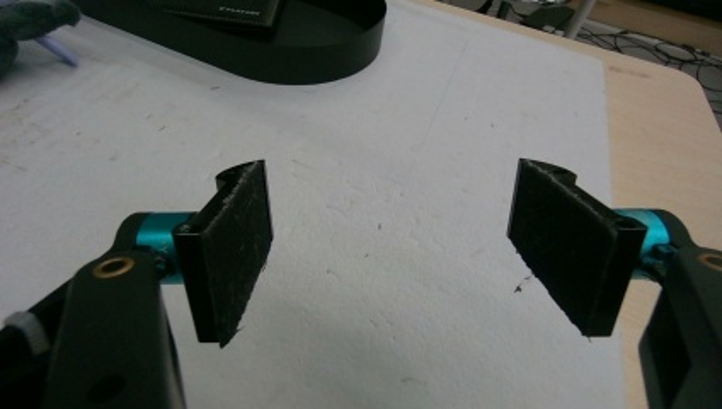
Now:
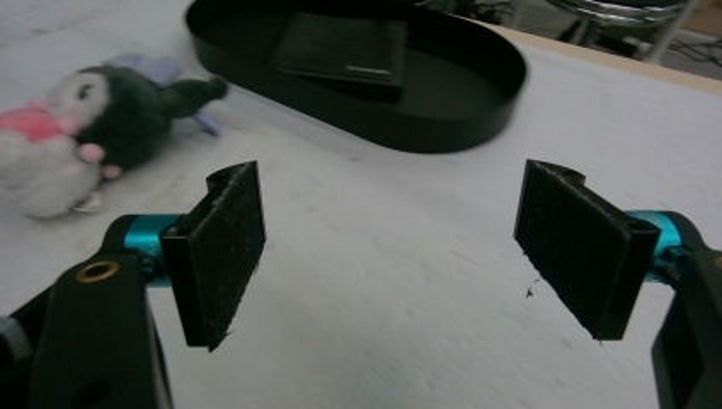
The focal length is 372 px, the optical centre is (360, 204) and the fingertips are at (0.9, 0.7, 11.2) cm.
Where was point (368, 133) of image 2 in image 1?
[234, 67]
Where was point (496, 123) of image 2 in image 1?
[361, 58]
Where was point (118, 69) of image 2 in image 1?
out of view
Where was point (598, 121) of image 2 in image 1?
[453, 61]
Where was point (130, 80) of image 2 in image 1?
out of view
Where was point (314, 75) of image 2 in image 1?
[186, 14]
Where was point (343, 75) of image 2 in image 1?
[214, 15]
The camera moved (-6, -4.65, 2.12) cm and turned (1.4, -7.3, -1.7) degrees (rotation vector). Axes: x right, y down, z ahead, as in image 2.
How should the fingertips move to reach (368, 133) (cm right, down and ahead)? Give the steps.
Same point in image 1: (234, 67)
Lens distortion: small
With the camera's turn undone = (234, 67) rotated by (-1.4, 7.3, 1.7) degrees = (289, 79)
Parallax in x = 289 − 368 = -79 px
Pixels from centre = 289 − 360 = -71 px
Depth = (focal length × move right − pixels from centre × move ahead) ÷ parallax = (372 × (-6) − (-71) × 2.12) ÷ (-79) = (-2232 − (-150.52)) ÷ (-79) = -2081.48 ÷ (-79) = 26.3 cm
Right of the camera = (x − centre x) × depth ÷ focal length = (368 − 360) × 26.3 ÷ 372 = 0.6 cm
Down from the camera = (y − centre y) × depth ÷ focal length = (133 − 204) × 26.3 ÷ 372 = -5.0 cm
From the fingertips = (right, down, depth) − fingertips = (0.6, -5.0, 26.3) − (0.9, 0.7, 11.2) = (-0.3, -5.7, 15.1) cm
Between the fingers? no
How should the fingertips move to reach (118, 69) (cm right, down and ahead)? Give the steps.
Same point in image 1: out of view, so can't triangulate
Depth ≈ 21.3 cm
Right of the camera ≈ -14.0 cm
Down from the camera ≈ -7.8 cm
From the fingertips = (right, down, depth) − fingertips = (-14.0, -7.8, 21.3) − (0.9, 0.7, 11.2) = (-14.9, -8.5, 10.1) cm
Between the fingers? no
